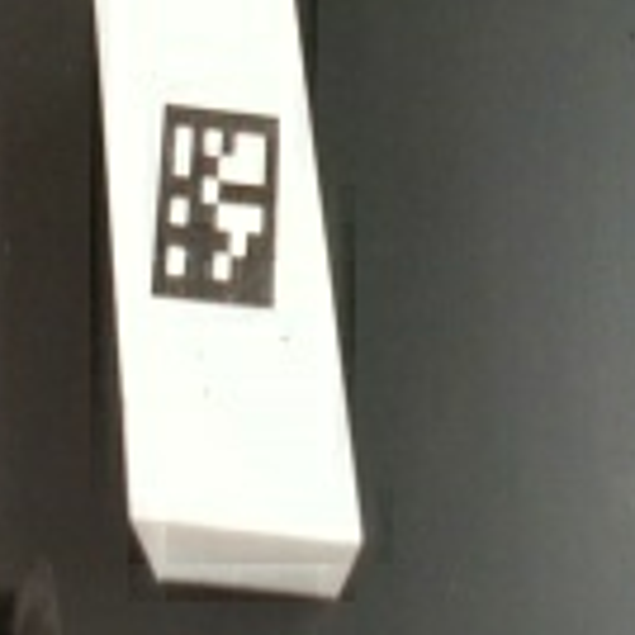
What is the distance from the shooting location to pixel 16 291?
0.504 feet

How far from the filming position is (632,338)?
163 millimetres

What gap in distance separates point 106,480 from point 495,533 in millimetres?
78

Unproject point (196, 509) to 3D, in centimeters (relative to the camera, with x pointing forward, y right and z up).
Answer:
(11.2, -1.8, -1.6)

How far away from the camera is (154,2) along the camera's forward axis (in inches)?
5.07

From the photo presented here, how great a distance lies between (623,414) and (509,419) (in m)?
0.025

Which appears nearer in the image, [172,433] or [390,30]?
[172,433]

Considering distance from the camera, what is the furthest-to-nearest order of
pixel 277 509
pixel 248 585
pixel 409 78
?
pixel 409 78 → pixel 248 585 → pixel 277 509

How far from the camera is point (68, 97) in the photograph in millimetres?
162

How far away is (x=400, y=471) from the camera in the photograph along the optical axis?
0.153 meters

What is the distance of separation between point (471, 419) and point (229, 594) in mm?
53

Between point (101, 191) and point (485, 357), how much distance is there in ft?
0.275

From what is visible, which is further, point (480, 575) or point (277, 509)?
point (480, 575)

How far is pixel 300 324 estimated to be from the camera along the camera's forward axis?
119 mm

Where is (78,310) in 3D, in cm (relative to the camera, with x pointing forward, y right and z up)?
(15.4, -4.9, 0.1)

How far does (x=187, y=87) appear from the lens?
12.6 cm

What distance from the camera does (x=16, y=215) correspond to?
15.7 cm

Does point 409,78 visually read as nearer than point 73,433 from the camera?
No

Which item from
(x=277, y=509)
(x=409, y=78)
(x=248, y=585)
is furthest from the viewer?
(x=409, y=78)

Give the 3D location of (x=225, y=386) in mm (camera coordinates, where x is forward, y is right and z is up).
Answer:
(116, -14, -6)

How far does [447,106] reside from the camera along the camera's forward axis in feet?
0.556

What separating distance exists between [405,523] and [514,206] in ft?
0.158
